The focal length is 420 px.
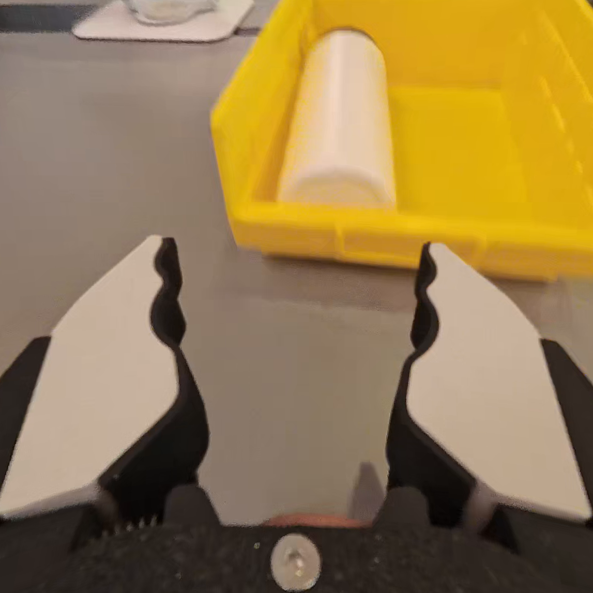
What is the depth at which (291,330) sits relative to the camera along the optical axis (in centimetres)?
24.6

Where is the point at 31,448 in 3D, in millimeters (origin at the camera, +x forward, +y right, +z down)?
(67, -41, 23)

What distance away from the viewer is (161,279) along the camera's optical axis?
0.102 metres

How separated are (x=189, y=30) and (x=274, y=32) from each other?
336mm

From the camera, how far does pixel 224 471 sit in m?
0.199

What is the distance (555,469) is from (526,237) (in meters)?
0.175

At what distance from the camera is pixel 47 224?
1.034ft

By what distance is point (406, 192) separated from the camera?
0.313 metres

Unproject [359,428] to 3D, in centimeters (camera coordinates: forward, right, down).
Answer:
(20.8, 3.1, 6.4)

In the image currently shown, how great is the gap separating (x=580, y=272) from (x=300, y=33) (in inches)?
11.13

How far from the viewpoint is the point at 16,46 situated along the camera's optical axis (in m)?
0.543

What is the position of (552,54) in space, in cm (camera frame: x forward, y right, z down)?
(30.1, 19.2, -18.3)

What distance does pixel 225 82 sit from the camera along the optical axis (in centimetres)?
44.8

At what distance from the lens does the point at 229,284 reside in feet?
0.886

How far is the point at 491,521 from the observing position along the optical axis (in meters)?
0.063
